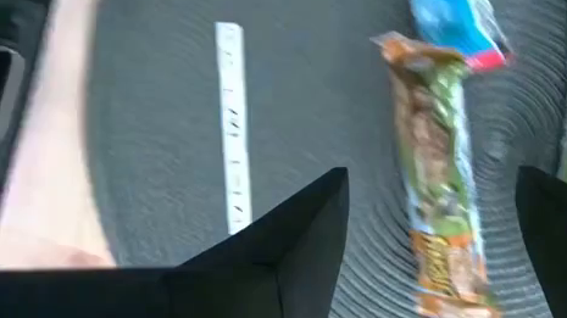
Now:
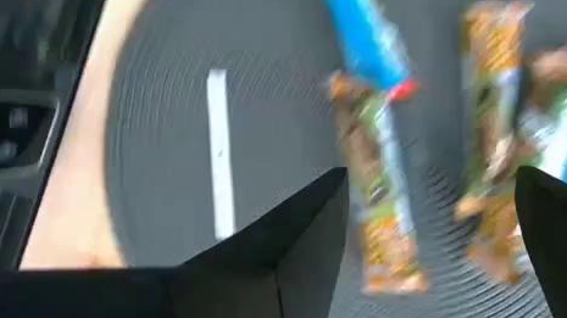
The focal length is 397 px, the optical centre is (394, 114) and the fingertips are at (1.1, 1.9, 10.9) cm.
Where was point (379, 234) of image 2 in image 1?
[445, 252]
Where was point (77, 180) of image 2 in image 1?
[51, 157]
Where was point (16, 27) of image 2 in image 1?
out of view
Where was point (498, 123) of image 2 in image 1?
out of view
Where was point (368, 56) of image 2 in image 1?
[442, 12]
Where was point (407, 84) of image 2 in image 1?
[493, 53]
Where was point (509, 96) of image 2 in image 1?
out of view
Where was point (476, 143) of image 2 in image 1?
out of view
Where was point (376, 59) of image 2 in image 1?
[452, 16]
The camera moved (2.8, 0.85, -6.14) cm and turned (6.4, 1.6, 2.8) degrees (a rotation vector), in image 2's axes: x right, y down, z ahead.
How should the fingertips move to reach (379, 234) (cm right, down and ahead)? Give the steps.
In image 1: (445, 252)
Lens distortion: small
Without the rotation = (445, 252) rotated by (-6.4, -1.6, -2.8) degrees = (444, 301)
Disparity in y = 301 - 234 = 67 px
Pixels from centre = 301 - 114 = 187 px
Depth = (focal length * move down - pixels from centre * move ahead) / disparity = (397 * 0.85 - 187 * (-6.14)) / 67 = (337.45 - (-1148.18)) / 67 = 1485.63 / 67 = 22.2 cm
Right of the camera = (x - centre x) * depth / focal length = (379 - 394) * 22.2 / 397 = -0.8 cm
Down from the camera = (y - centre y) * depth / focal length = (234 - 114) * 22.2 / 397 = 6.7 cm
From the fingertips = (right, down, depth) - fingertips = (-0.8, 6.7, 22.2) - (1.1, 1.9, 10.9) = (-1.9, 4.8, 11.3) cm
Between the fingers? no
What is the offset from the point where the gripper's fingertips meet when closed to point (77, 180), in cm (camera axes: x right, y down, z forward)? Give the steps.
In image 1: (51, 157)
Lens distortion: small
Without the rotation = (51, 157) rotated by (-6.4, -1.6, -2.8) degrees = (27, 222)
Disparity in x = 27 - 77 = -50 px
Pixels from centre = 27 - 394 = -367 px
Depth = (focal length * move right - pixels from centre * move ahead) / disparity = (397 * 2.8 - (-367) * (-6.14)) / (-50) = (1111.6 - 2253.38) / (-50) = -1141.78 / (-50) = 22.8 cm
Right of the camera ~ -18.5 cm
Down from the camera ~ 3.9 cm
From the fingertips = (right, down, depth) - fingertips = (-18.5, 3.9, 22.8) - (1.1, 1.9, 10.9) = (-19.6, 2.0, 11.9) cm
Between the fingers? no
